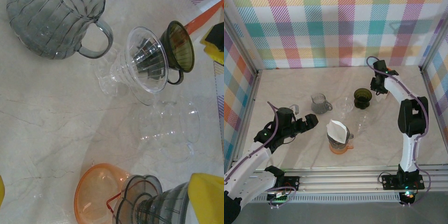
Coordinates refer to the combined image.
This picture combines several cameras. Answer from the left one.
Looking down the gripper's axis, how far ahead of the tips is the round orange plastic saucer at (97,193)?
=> 13.8 centimeters
